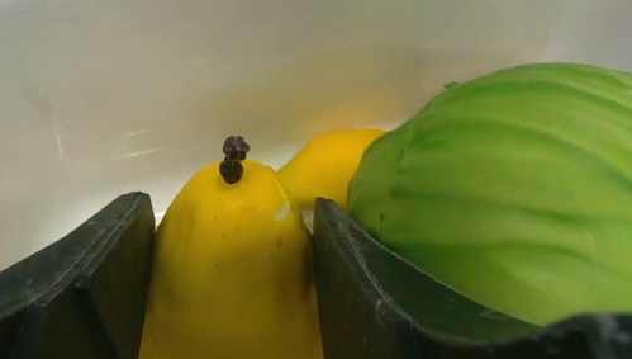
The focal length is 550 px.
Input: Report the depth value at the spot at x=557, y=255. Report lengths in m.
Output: 0.106
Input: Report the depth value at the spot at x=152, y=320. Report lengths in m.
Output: 0.133
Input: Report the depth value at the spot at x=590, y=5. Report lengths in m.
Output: 0.172
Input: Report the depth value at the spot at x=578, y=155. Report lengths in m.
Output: 0.111
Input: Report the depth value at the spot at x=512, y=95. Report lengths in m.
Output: 0.121
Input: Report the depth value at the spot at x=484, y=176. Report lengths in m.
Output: 0.113
